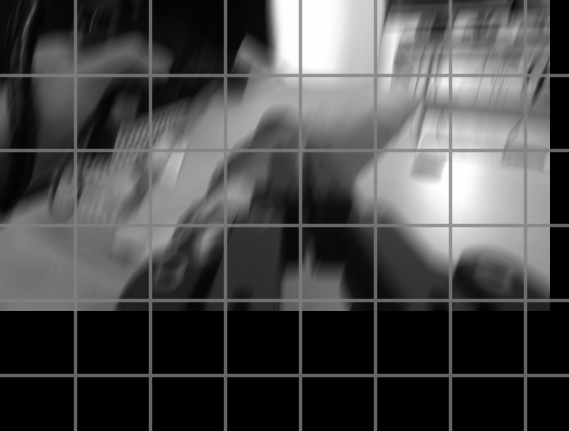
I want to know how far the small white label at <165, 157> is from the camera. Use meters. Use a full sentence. From the lens, the small white label at <165, 157> is about 0.215 m away.
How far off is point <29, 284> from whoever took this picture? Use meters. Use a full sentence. Point <29, 284> is at a depth of 0.303 m.
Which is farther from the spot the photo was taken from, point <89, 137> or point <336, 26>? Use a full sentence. Looking at point <89, 137> and point <336, 26>, the one further back is point <336, 26>.
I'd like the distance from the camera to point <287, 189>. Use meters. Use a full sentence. The camera is separated from point <287, 189> by 0.082 m.
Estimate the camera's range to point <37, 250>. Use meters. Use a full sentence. Measured from the camera, point <37, 250> is 0.350 m away.
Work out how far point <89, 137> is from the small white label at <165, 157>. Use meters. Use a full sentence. A straight line from point <89, 137> to the small white label at <165, 157> would be 0.052 m long.
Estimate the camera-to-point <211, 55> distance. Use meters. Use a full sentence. In camera coordinates, point <211, 55> has a depth of 0.233 m.
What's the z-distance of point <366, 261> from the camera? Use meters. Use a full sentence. In this image, the depth of point <366, 261> is roughly 0.061 m.
